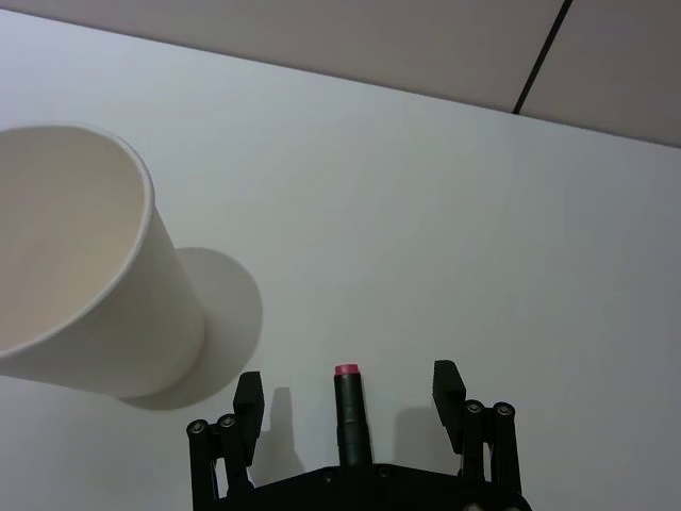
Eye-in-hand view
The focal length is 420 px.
estimated depth of the spot at (587, 167) ... 368 millimeters.
the spot at (39, 89) depth ... 388 millimeters.
distance camera to the spot at (36, 20) ... 420 millimeters.
